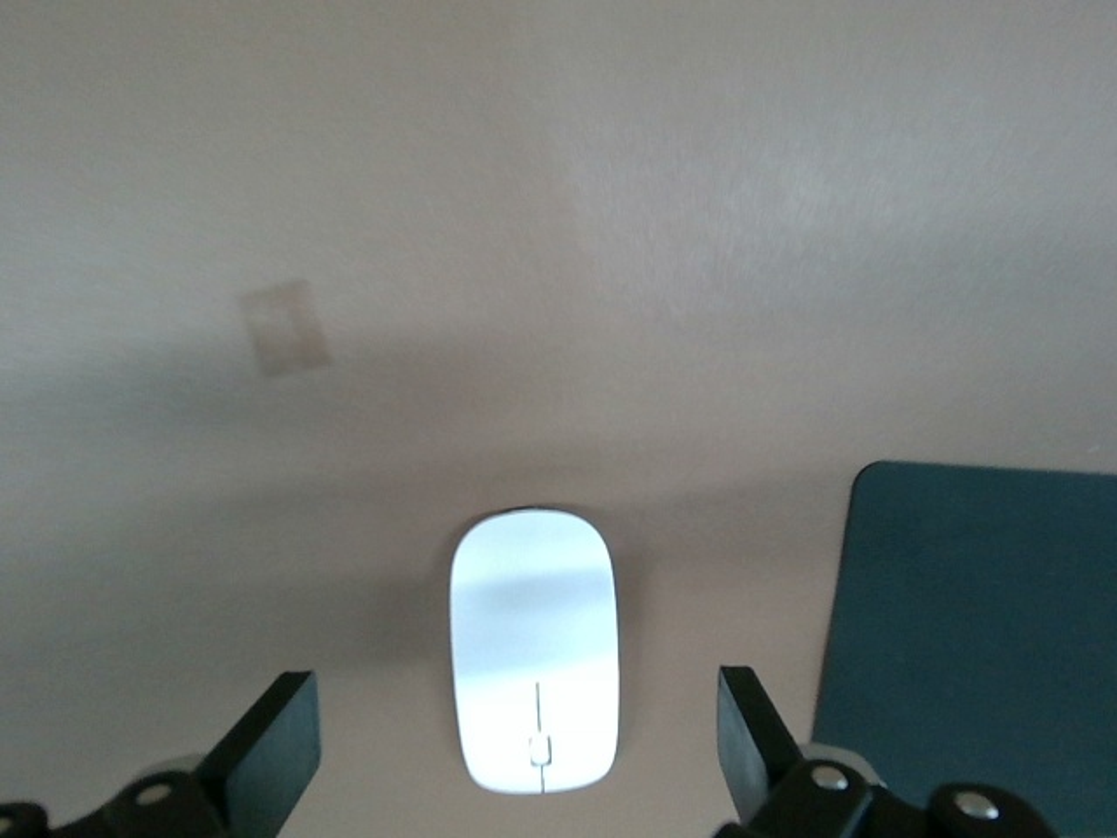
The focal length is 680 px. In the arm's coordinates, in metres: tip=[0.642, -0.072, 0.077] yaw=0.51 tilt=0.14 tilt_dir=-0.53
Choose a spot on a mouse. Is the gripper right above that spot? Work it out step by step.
Mouse: pixel (533, 650)
Where the gripper would land: (519, 561)
Gap right in the image: about 0.003 m
Gap up in the image: about -0.031 m
Image right, in the arm's axes = (cos(yaw), sin(yaw)) = (cos(0.51), sin(0.51)) = (0.873, 0.488)
Image up, in the arm's axes = (-sin(yaw), cos(yaw)) = (-0.488, 0.873)
Move = gap right * image right + gap up * image up = 0.003 * (0.873, 0.488) + (-0.031) * (-0.488, 0.873) = (0.018, -0.026) m
Target = tip + move = (0.642, -0.072) + (0.018, -0.026) = (0.660, -0.098) m
Length of the move = sqrt(0.018^2 + (-0.026)^2) = 0.032 m
Lined up (within 0.02 m)? 0.032 >= 0.02, so no
